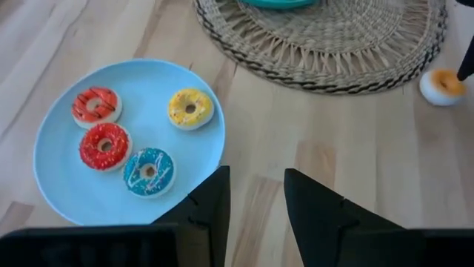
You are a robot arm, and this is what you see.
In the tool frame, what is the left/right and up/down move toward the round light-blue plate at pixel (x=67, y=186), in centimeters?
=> left 18, down 7
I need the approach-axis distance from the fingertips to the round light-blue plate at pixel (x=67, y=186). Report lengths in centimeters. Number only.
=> 11
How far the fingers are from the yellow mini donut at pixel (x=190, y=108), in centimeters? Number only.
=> 19
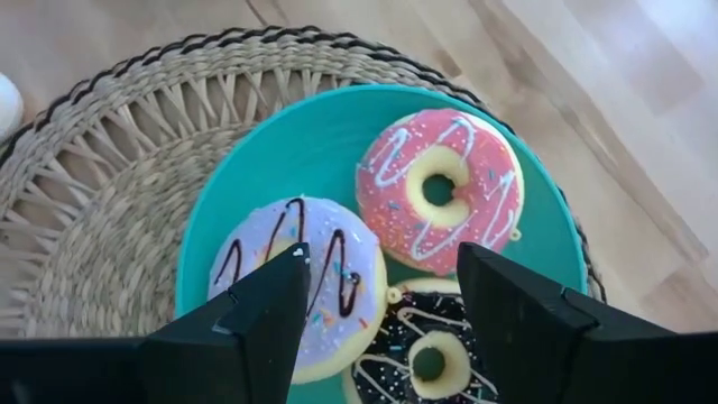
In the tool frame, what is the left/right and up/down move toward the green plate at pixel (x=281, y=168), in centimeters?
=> left 5, up 1
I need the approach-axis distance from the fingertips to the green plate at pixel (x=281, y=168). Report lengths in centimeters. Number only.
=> 8
